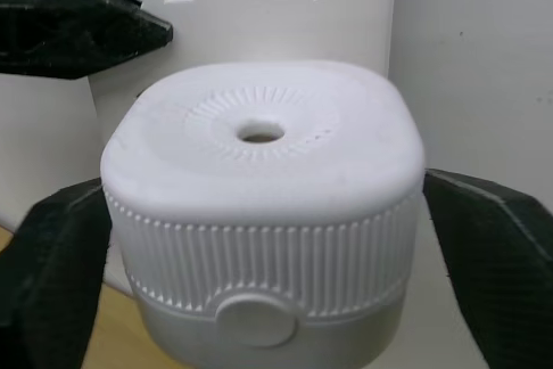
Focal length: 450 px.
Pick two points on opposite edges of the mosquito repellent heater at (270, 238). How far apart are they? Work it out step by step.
Real span ≈ 5.1 cm
Endpoints: (116, 238), (414, 238)
Apparent span = 414 − 116 = 298 px
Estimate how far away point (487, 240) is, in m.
0.07
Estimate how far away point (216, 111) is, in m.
0.09
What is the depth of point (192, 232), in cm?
6.8
